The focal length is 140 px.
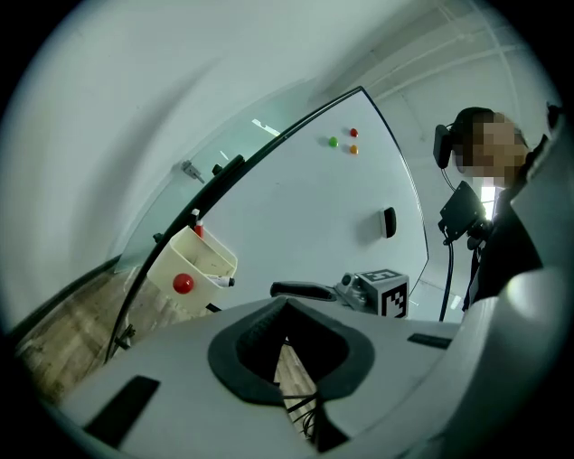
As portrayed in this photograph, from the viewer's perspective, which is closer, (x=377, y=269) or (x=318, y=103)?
(x=377, y=269)

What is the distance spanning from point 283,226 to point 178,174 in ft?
2.828

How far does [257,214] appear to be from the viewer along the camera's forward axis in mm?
299

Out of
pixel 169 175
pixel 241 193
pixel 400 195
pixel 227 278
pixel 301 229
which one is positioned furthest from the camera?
pixel 169 175

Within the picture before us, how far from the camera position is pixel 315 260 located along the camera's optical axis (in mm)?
365

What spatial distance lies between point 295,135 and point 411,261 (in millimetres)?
841

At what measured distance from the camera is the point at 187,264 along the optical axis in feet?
0.569

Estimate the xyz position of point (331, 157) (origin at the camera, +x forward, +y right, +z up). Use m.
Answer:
(0.336, 0.120, 0.196)

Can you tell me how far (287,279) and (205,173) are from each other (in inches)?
39.80

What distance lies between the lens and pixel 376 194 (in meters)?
0.413

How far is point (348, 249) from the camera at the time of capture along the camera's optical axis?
40.1 centimetres

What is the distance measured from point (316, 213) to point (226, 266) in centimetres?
24.5

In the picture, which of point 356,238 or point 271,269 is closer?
point 271,269

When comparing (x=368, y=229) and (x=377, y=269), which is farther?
(x=377, y=269)

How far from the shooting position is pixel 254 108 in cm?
81.8

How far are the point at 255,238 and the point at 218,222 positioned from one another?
0.292 ft

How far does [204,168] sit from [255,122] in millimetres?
553

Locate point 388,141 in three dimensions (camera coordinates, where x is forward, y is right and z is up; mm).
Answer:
(411, 402, 351)

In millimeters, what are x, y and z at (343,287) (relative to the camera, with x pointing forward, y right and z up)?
(192, 88, -90)

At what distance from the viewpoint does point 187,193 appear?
0.891 metres

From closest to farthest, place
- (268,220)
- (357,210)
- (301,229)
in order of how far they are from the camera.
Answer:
1. (268,220)
2. (301,229)
3. (357,210)

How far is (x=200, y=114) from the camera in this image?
0.492 metres

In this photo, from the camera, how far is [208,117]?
569mm
